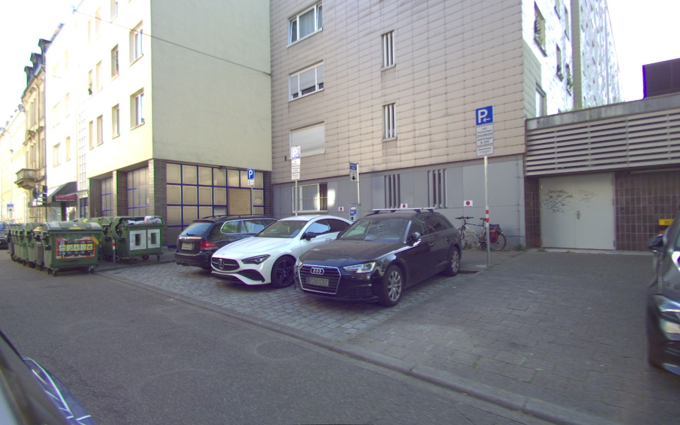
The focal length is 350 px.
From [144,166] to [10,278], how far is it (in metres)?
7.03

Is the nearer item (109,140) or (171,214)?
(171,214)

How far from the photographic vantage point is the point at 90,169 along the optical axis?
1950cm

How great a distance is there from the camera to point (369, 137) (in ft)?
47.2

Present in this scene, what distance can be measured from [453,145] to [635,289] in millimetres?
7267

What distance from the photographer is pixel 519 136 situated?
35.1 feet

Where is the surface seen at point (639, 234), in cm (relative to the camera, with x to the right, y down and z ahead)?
(835, 62, 969)

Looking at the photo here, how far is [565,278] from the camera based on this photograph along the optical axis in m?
6.65

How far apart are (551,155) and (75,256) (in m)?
13.8

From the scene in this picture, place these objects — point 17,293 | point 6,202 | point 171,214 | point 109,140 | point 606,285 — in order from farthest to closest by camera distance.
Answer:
point 6,202 > point 109,140 > point 171,214 > point 17,293 > point 606,285

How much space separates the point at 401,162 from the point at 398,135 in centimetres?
101

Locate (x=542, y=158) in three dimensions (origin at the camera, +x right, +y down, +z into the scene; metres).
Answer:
(6.16, -1.52, 10.48)

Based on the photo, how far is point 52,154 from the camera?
2566 cm

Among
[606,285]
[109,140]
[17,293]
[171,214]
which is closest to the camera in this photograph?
[606,285]

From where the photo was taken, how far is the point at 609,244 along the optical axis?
10.1 metres

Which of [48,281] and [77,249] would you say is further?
[77,249]

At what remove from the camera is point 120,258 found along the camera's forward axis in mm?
10849

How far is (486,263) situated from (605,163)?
4.98 meters

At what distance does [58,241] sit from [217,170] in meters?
7.79

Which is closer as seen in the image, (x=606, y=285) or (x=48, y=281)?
(x=606, y=285)

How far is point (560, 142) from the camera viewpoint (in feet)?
33.4

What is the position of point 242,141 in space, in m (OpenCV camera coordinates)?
(-4.51, -3.31, 17.28)

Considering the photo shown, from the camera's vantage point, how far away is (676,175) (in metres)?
9.16
